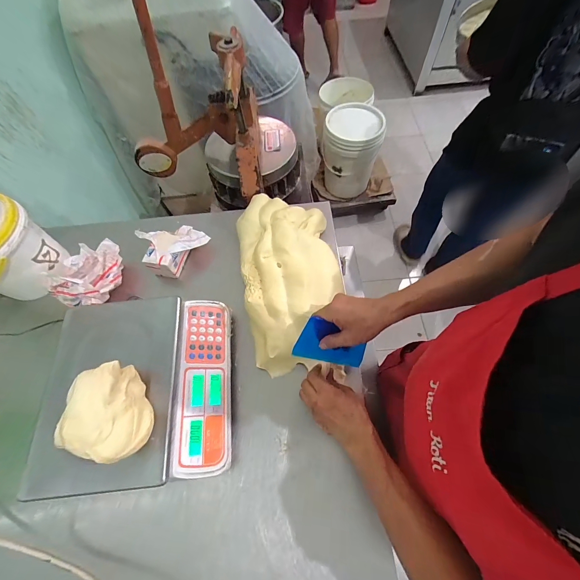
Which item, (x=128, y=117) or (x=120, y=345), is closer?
(x=120, y=345)

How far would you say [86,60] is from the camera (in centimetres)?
103.3

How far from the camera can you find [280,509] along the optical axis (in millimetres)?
504

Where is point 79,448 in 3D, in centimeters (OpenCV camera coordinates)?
(-29.1, 22.0, 39.3)

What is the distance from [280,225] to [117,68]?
40.56 inches

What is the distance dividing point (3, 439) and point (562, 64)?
1584mm

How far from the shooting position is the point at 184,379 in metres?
0.530

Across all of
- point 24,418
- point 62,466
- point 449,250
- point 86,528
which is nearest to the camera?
point 62,466

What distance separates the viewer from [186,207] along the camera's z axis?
68.20 inches

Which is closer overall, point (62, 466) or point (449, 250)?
point (62, 466)

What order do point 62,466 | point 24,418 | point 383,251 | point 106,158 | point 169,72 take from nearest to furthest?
point 62,466, point 24,418, point 169,72, point 106,158, point 383,251

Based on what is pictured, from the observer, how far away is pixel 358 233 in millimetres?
1737

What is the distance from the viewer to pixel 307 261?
0.645 metres

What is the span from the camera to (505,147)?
2.913 ft

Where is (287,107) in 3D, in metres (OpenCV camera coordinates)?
(-0.009, -0.825, 1.280)

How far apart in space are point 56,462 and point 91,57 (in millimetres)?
1308

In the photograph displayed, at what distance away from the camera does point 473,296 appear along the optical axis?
1.465ft

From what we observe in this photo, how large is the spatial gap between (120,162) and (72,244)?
0.727 m

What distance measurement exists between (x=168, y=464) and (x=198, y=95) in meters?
1.322

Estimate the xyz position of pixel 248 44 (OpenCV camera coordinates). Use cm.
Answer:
(-15.0, -89.2, 103.4)

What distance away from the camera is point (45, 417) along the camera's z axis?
492 mm

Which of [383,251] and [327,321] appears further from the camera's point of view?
[383,251]

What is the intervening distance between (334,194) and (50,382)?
157.4 cm
